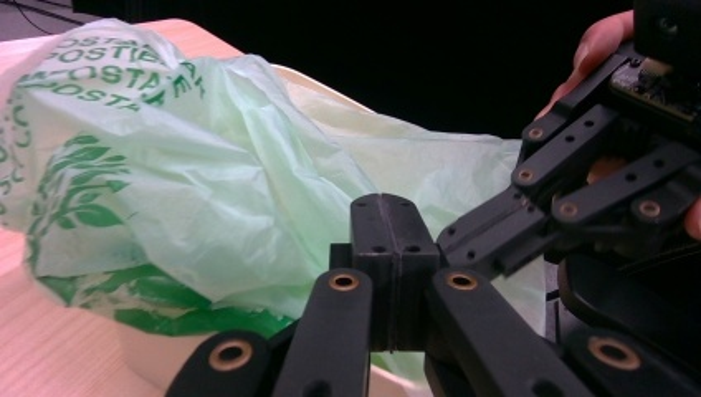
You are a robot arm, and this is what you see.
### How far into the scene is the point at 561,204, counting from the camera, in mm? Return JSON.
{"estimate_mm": 118}

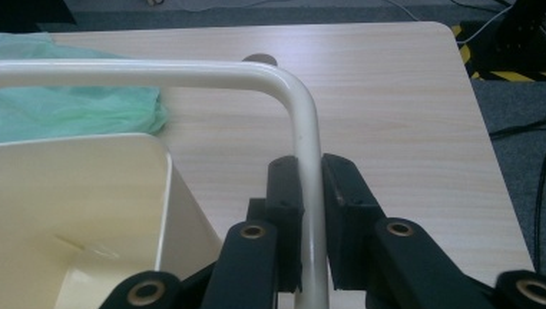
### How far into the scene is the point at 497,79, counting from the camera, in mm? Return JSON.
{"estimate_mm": 1140}

